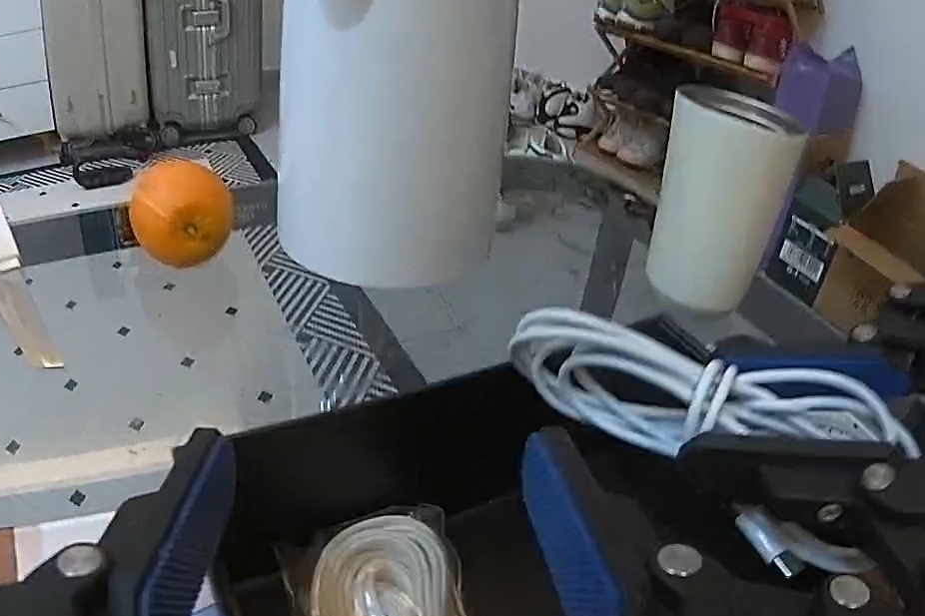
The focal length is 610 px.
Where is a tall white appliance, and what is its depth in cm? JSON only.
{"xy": [399, 87], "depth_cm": 30.6}
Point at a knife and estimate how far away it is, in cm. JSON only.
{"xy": [19, 294], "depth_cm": 32.9}
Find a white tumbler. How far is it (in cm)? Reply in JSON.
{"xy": [722, 199], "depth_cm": 30.0}
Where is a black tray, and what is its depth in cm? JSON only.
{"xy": [385, 424], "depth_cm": 17.3}
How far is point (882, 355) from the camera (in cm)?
12.1
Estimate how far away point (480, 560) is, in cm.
19.7
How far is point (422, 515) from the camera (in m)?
0.20
